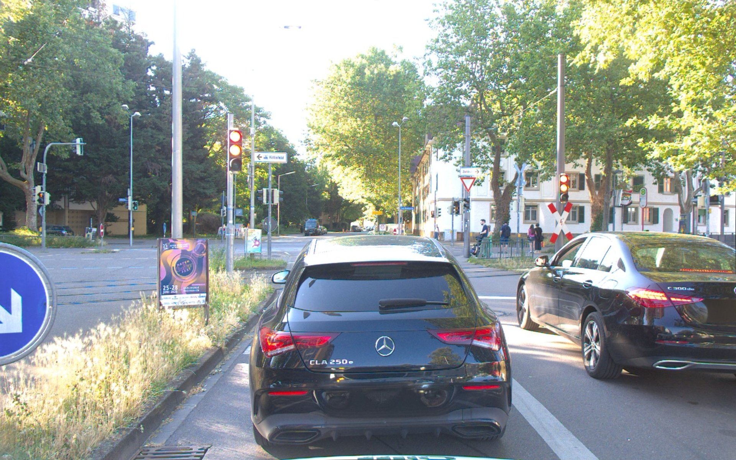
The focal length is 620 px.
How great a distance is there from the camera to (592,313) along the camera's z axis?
21.6 feet

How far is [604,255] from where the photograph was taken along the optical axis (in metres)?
6.69

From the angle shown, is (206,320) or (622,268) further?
(206,320)

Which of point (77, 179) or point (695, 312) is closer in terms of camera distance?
point (695, 312)

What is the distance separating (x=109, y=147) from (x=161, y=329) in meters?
51.2

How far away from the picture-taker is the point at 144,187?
54060 mm

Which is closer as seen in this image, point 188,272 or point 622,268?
point 622,268

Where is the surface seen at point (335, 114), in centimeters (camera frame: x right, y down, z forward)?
(-390, -1087, 6282)

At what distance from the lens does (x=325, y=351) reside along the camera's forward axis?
3.63 m

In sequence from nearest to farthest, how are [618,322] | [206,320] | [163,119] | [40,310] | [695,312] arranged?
[40,310] → [695,312] → [618,322] → [206,320] → [163,119]

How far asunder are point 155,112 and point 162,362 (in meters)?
56.2

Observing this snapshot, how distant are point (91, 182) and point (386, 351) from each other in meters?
61.0

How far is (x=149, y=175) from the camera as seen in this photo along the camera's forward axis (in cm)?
5726

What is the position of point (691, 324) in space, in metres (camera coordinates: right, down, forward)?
(2.69, 0.79, 5.23)

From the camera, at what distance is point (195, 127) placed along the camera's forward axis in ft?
203

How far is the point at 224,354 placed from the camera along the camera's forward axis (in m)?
7.32

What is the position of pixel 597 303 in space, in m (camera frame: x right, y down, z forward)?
(2.24, 0.74, 6.20)

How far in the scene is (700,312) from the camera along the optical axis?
5294mm

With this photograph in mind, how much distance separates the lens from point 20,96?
118 feet

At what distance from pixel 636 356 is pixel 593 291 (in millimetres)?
1019

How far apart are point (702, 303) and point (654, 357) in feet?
2.06

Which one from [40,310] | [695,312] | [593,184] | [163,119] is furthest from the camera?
[163,119]

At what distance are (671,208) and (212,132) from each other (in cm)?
4640
